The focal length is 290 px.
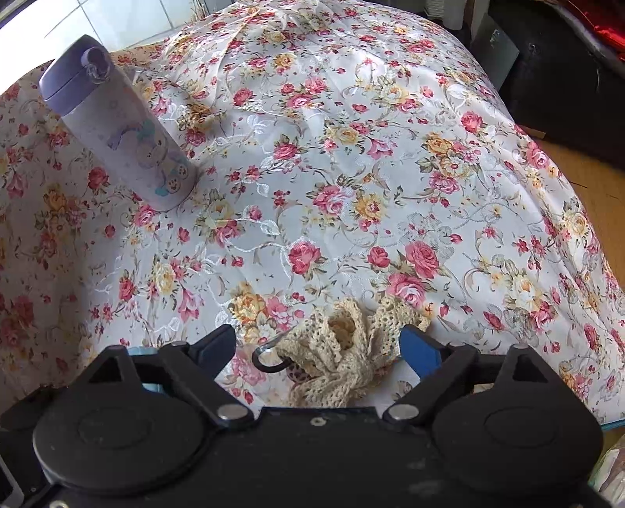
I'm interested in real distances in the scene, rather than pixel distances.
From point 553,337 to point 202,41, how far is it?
1.816ft

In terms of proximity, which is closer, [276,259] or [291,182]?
[276,259]

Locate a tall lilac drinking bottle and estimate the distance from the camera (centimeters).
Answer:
[121,129], 16.7 centimeters

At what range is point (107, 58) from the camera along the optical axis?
12.4 centimetres

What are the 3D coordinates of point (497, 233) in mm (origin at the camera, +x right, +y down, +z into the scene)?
(140, -19, 199)

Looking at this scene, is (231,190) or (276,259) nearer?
(276,259)

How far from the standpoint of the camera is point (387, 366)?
161 mm

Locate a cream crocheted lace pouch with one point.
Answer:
(344, 352)

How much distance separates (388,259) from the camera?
0.203 m

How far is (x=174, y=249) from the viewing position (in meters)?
0.234

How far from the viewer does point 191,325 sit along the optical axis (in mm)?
204

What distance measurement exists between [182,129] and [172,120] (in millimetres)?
19

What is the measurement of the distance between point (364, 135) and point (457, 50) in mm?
256

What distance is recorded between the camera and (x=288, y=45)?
31.8 centimetres

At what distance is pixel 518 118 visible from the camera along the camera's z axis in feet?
2.135

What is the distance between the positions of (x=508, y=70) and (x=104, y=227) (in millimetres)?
912

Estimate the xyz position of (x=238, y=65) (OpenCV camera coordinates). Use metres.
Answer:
(-0.100, -0.235, 0.291)

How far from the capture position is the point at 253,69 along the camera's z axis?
0.943 ft

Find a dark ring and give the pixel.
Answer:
(270, 362)
